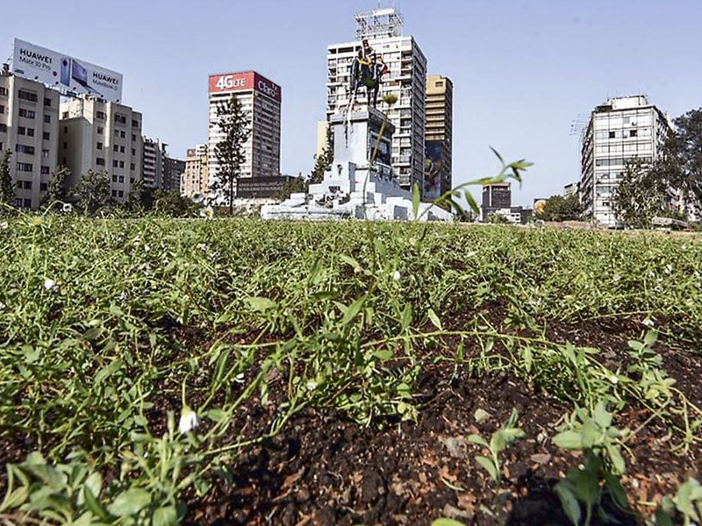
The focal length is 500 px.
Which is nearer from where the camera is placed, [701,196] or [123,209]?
[123,209]

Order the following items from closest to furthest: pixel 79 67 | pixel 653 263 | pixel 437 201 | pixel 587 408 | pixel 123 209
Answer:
pixel 437 201
pixel 587 408
pixel 653 263
pixel 123 209
pixel 79 67

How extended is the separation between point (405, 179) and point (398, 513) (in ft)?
203

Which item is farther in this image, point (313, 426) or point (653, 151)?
point (653, 151)

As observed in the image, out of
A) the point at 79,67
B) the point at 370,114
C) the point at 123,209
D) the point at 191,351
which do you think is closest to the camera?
the point at 191,351

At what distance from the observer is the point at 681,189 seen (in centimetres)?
2582

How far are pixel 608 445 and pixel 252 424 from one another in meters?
0.67

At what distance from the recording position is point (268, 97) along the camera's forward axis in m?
79.0

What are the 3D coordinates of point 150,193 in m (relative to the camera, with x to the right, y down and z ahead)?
(-17.51, -6.10, 44.51)

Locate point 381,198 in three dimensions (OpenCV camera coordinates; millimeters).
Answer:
(1132, -2395, 18681)

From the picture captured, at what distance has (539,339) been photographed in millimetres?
1016

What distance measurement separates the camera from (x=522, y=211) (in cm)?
5145

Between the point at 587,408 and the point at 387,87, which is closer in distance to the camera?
the point at 587,408

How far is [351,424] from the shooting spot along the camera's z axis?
1055 mm

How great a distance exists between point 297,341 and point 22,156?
48999mm

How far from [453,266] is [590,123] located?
6820 centimetres

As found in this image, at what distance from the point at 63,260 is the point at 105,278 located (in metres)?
0.29

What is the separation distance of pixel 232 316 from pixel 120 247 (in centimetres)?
121

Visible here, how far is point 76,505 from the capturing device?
59 cm

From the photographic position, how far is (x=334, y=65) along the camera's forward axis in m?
64.8

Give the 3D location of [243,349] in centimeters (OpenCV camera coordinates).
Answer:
(-23, 18, 107)

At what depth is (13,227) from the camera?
9.20 feet

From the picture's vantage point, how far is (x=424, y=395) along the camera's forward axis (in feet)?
3.86
